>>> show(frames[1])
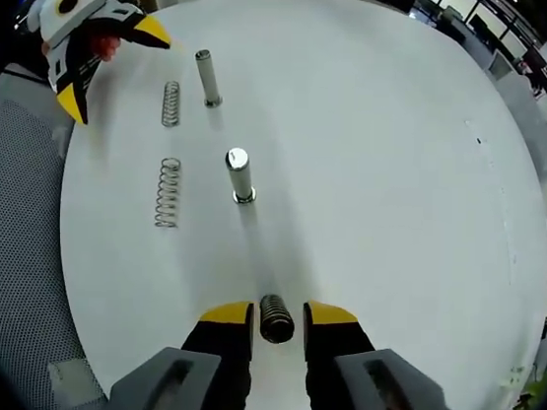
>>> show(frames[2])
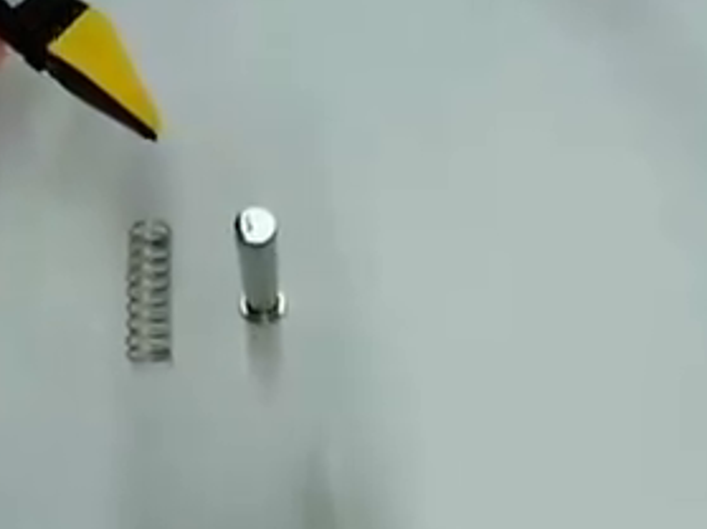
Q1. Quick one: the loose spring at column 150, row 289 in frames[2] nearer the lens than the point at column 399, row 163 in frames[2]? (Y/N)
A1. Y

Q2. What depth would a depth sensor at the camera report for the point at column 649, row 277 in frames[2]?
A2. I'd estimate 22.1 cm.

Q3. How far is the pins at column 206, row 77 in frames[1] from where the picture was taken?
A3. 14.0 cm from the camera.

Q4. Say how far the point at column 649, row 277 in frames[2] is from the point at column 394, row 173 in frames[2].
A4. My estimate is 12.5 cm.

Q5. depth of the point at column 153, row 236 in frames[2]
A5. Approximately 19.8 cm.

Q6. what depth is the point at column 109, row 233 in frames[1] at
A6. Roughly 13.7 cm from the viewpoint.

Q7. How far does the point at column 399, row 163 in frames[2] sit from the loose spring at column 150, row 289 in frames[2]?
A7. Estimated: 11.4 cm.

